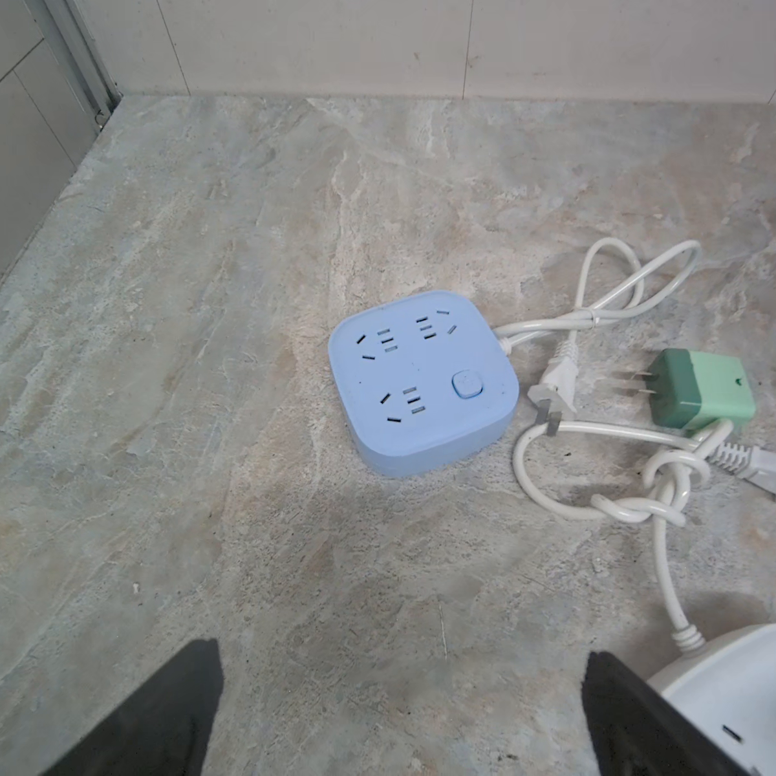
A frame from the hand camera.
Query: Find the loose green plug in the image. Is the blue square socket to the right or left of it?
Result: left
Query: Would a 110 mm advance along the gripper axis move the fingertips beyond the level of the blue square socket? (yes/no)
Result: no
